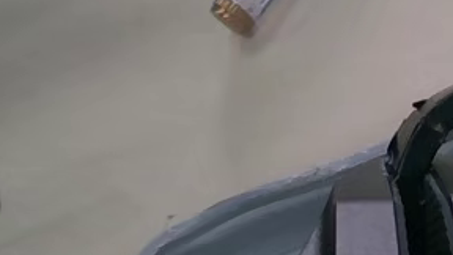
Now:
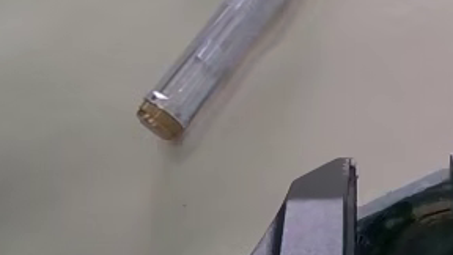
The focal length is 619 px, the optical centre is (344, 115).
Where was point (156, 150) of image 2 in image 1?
[229, 42]
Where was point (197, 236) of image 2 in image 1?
[271, 129]
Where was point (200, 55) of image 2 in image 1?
out of view
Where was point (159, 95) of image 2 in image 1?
out of view
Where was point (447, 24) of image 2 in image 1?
out of view
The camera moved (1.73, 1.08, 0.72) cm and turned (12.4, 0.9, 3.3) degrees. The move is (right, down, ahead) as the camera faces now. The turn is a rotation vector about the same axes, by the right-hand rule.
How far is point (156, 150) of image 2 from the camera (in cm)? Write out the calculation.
In image 1: (229, 42)
Lens distortion: small
With the camera's turn undone = (229, 42) rotated by (-12.4, -0.9, -3.3) degrees = (219, 183)
Parallax in x = 219 - 156 = 63 px
Pixels from centre = 219 - 344 = -125 px
Depth = (focal length · move right - pixels from centre · move ahead) / parallax = (619 · 1.73 - (-125) · 0.72) / 63 = (1070.87 - (-90)) / 63 = 1160.87 / 63 = 18.4 cm
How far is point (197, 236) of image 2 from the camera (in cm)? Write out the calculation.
In image 1: (271, 129)
Lens distortion: small
With the camera's turn undone = (271, 129) rotated by (-12.4, -0.9, -3.3) degrees = (264, 271)
Parallax in x = 264 - 197 = 67 px
Pixels from centre = 264 - 344 = -80 px
Depth = (focal length · move right - pixels from centre · move ahead) / parallax = (619 · 1.73 - (-80) · 0.72) / 67 = (1070.87 - (-57.6)) / 67 = 1128.47 / 67 = 16.8 cm
